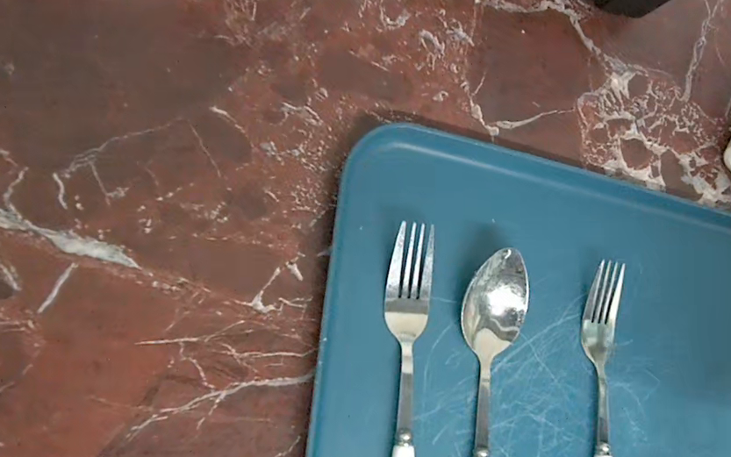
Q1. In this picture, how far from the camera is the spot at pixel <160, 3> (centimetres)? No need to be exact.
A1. 29 cm

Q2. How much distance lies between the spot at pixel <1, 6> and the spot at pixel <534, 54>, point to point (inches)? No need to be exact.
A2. 11 in

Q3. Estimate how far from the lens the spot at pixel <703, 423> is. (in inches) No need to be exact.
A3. 13 in

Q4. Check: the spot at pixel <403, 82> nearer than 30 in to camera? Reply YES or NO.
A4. YES

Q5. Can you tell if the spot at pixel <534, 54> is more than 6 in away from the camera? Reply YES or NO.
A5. YES

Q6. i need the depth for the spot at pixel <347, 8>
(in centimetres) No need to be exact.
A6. 32 cm

